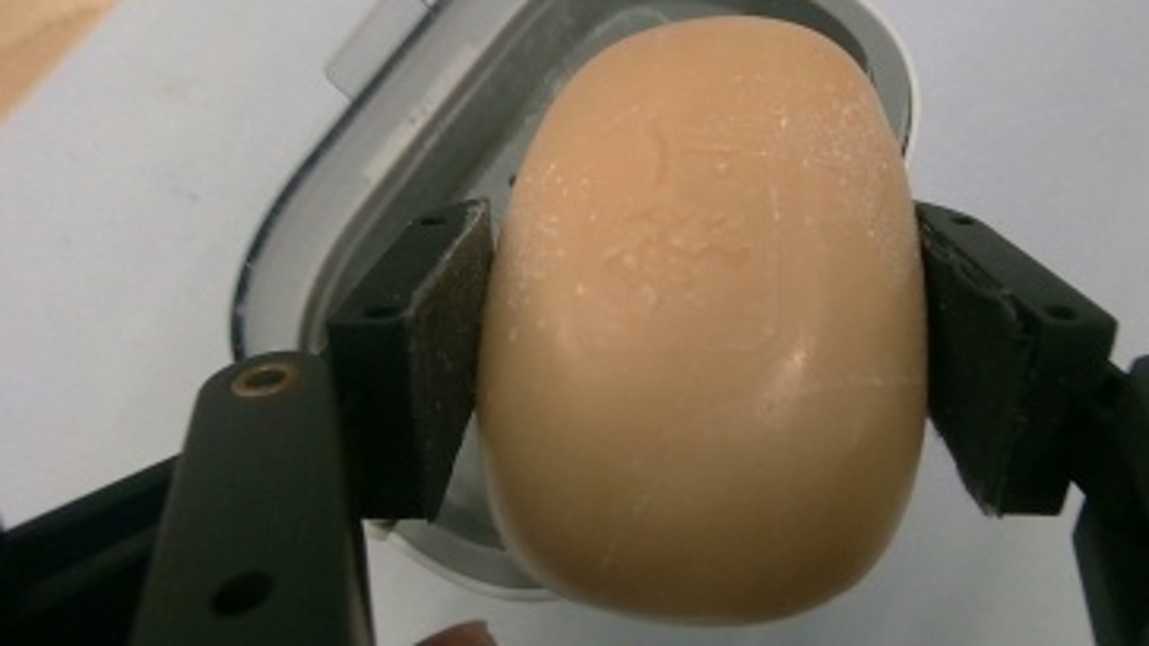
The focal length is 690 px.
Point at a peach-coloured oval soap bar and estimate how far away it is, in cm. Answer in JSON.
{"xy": [704, 368], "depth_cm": 7.6}
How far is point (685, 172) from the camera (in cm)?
8.5
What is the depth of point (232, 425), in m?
0.07
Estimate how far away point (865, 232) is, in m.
0.08
